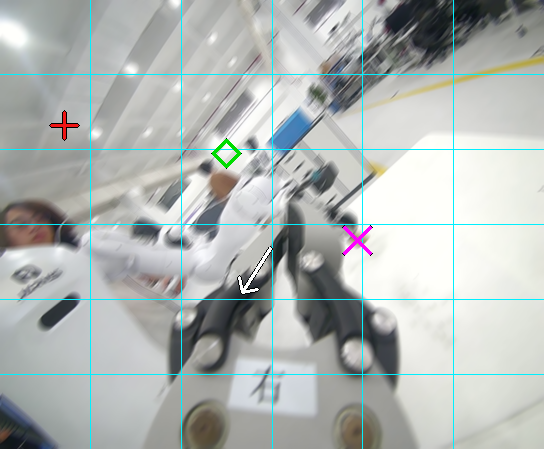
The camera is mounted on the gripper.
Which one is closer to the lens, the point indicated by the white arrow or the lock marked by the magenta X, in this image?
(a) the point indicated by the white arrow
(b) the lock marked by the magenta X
(a)
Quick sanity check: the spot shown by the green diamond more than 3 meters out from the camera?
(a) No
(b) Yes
(b)
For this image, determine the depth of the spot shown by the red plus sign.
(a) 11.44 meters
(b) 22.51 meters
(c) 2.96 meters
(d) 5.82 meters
(c)
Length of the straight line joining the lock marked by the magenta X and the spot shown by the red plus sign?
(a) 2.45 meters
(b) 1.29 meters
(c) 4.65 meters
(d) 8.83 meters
(c)
